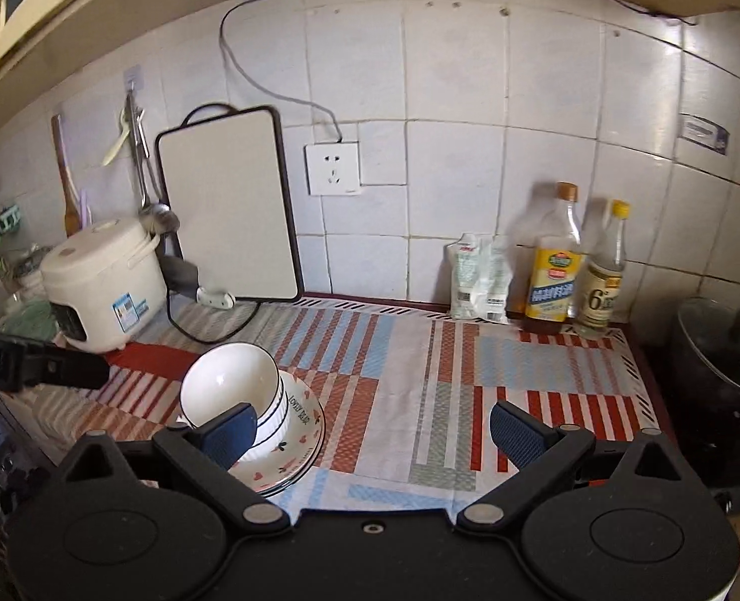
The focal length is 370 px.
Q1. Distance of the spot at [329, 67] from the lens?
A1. Around 497 millimeters

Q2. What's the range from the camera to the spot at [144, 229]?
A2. Around 649 millimeters

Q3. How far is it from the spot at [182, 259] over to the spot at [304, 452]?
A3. Around 525 millimeters

